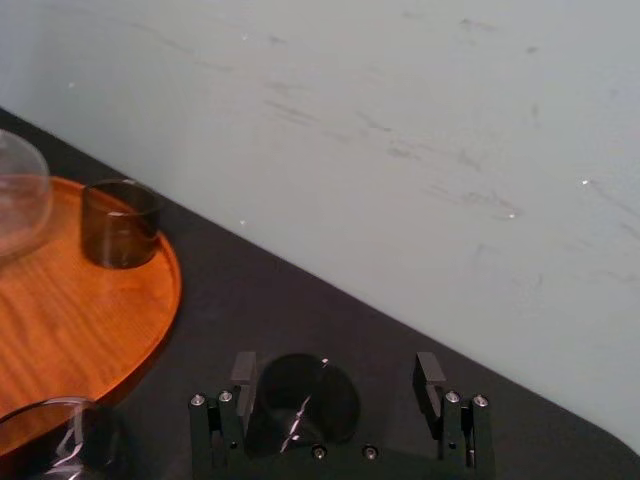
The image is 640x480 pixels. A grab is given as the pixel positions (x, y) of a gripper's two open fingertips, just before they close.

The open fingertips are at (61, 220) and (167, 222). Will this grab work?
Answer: Yes

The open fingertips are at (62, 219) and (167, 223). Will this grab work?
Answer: Yes

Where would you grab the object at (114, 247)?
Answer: [[67, 236], [174, 235]]

